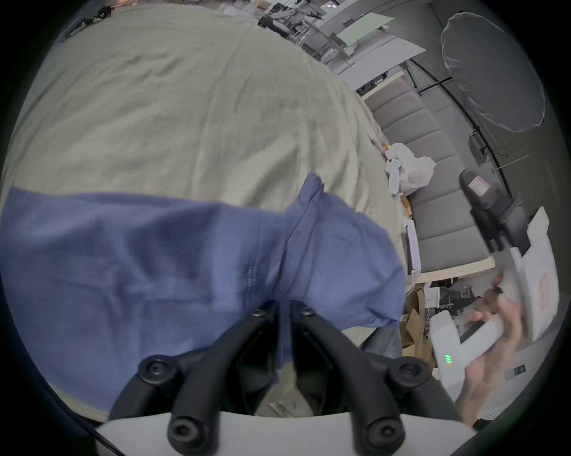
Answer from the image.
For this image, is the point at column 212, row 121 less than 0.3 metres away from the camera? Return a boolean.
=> True
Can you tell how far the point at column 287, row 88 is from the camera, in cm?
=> ~25.1 centimetres.
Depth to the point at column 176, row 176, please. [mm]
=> ~106 millimetres.
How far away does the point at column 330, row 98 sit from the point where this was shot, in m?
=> ~0.393 metres.
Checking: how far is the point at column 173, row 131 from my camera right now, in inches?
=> ~4.2 inches.
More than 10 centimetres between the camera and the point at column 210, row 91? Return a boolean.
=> True
